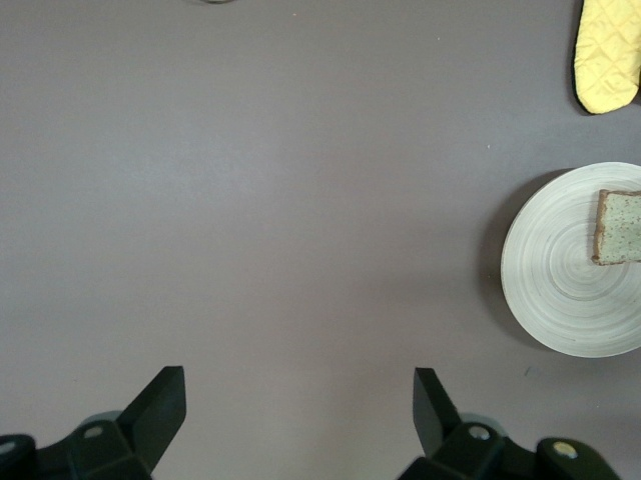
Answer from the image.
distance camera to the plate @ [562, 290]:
61 cm
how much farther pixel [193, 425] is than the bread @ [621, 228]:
9 cm
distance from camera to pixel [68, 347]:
64 cm
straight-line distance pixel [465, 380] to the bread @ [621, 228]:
33 cm
